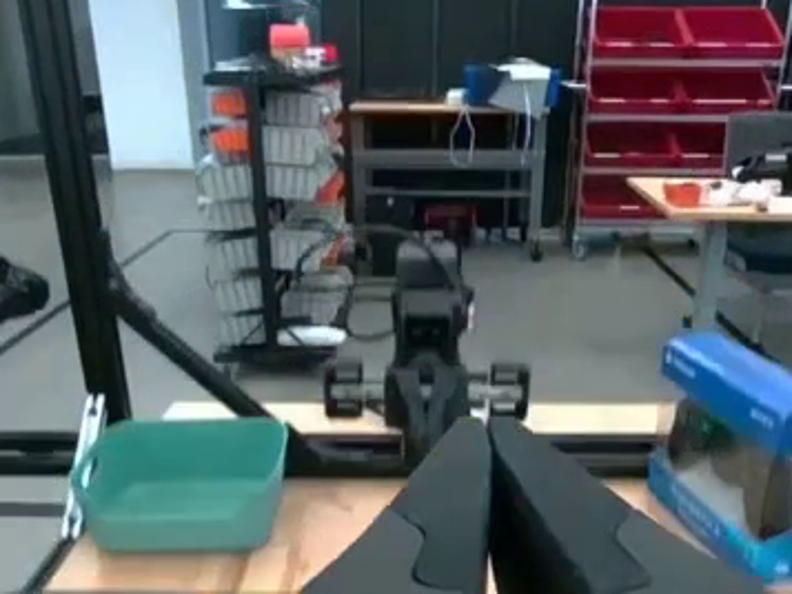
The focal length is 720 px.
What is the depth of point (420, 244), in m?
0.656
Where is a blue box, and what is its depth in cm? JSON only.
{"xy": [759, 444], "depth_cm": 60.2}
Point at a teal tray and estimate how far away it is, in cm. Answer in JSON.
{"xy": [178, 482], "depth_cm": 77.7}
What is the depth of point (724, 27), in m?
3.768
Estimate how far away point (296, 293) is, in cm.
287.7
